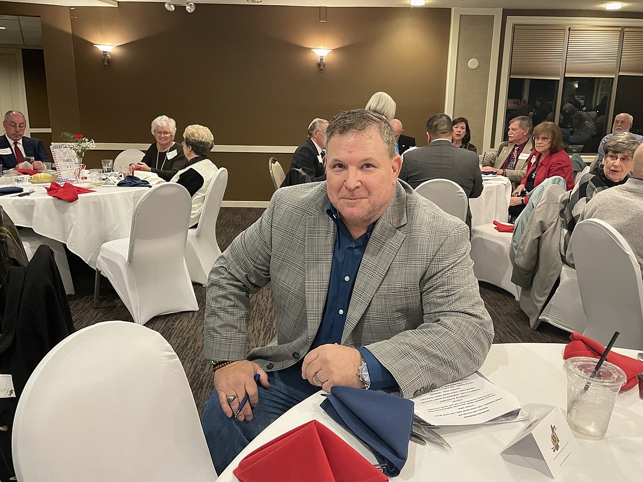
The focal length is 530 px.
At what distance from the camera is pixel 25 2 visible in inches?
286

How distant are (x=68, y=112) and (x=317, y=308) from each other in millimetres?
7642

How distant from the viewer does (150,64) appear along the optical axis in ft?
25.4

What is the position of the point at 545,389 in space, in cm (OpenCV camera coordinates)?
(52, 34, 123)

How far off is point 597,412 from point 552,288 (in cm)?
255

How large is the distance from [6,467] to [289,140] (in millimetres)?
7013

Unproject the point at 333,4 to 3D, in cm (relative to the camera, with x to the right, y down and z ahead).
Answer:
(17, -336, 749)

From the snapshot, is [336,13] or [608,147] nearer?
[608,147]

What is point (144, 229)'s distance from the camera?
3180 mm

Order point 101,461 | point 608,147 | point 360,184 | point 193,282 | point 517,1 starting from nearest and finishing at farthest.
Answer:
point 101,461 < point 360,184 < point 608,147 < point 193,282 < point 517,1

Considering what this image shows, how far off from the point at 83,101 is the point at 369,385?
26.0 ft

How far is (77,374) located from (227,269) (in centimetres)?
71

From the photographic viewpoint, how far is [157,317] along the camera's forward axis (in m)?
3.62

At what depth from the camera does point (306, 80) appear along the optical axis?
783 centimetres

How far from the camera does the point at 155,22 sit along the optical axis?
7.61 meters

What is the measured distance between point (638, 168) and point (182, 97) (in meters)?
6.67

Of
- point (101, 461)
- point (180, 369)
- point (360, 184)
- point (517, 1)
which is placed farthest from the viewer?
point (517, 1)

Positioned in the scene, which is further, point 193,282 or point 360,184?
point 193,282

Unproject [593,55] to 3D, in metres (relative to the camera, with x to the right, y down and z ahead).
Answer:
(4.00, -2.73, 7.81)

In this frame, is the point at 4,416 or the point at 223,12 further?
the point at 223,12

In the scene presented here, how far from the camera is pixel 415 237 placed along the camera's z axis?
1.46 meters

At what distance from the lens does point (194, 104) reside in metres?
7.88

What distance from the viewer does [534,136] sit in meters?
5.16
